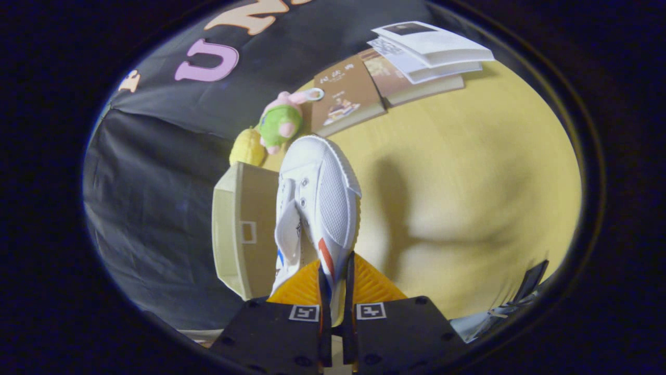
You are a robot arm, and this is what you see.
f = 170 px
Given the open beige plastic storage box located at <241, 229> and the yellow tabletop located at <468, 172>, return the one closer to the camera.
yellow tabletop
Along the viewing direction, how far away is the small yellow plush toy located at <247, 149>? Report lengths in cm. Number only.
50.0
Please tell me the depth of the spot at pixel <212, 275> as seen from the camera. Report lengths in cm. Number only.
63.0
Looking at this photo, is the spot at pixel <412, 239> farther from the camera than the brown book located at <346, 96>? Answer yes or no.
No.
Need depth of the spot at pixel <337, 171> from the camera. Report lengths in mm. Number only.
114
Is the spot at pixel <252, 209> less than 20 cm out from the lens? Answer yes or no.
No.
